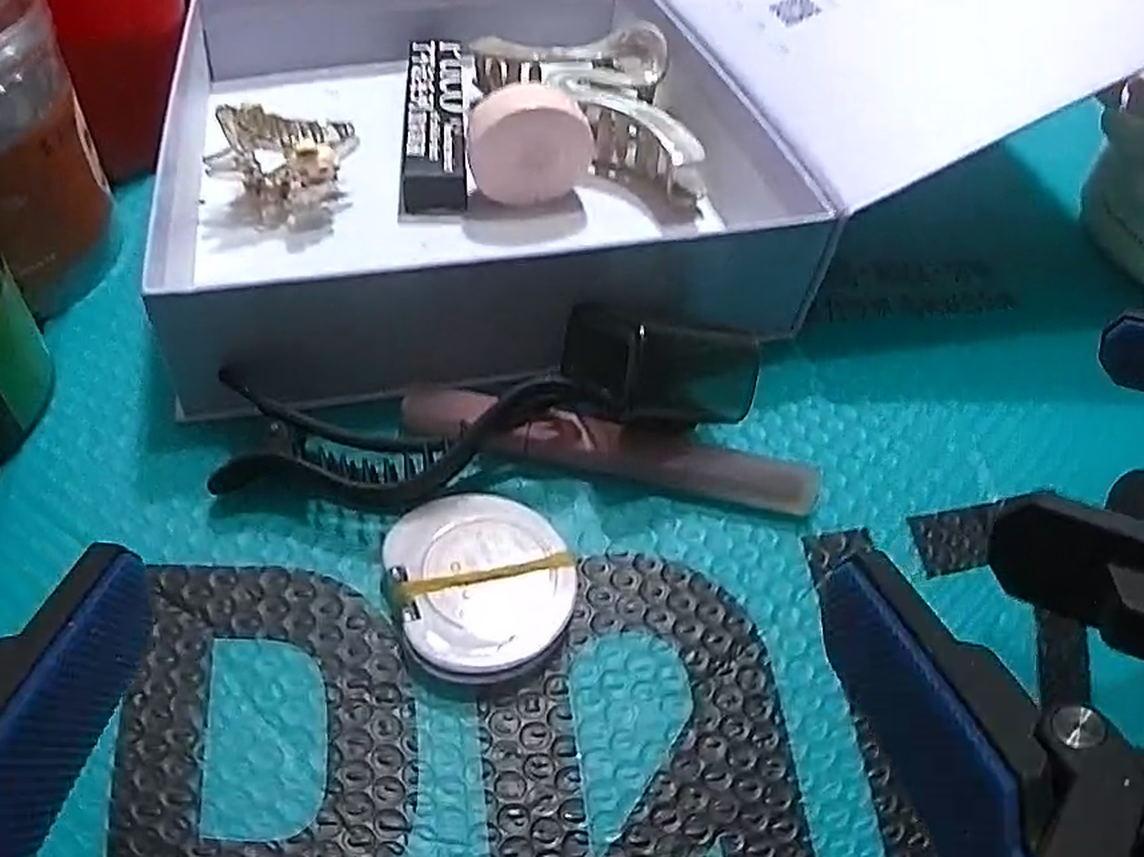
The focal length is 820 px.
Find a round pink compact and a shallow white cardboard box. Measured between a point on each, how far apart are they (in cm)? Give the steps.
Round pink compact: at (532, 143), depth ≈ 31.1 cm
Shallow white cardboard box: at (880, 16), depth ≈ 29.3 cm
Offset across the image ≈ 15.6 cm
Depth offset = 31.1 - 29.3 = 1.8 cm
Straight-line distance = sqrt(offset across the image^2 + depth offset^2) = sqrt(15.6^2 + 1.8^2) = 15.7 cm
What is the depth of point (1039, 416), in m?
0.264
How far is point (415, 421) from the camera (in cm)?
25.0
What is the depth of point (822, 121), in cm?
27.6
